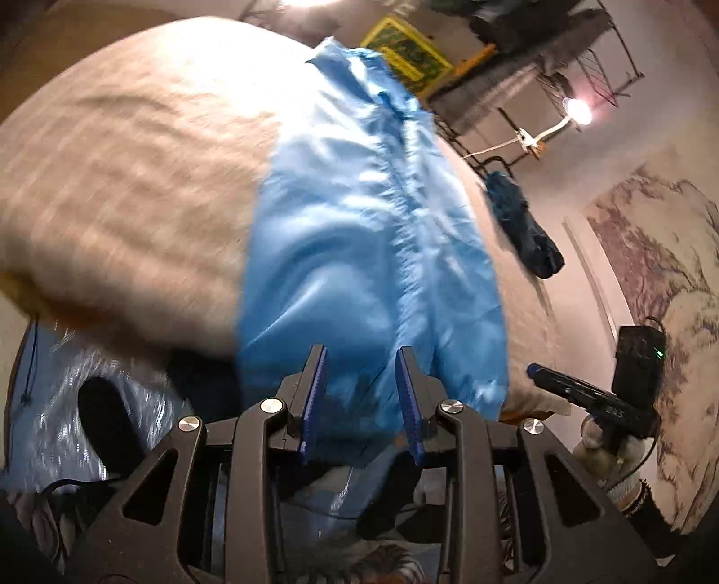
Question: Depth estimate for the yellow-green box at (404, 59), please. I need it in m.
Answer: 0.824

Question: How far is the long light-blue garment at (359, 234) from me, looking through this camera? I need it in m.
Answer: 0.218

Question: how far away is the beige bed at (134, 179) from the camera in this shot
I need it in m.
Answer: 0.133

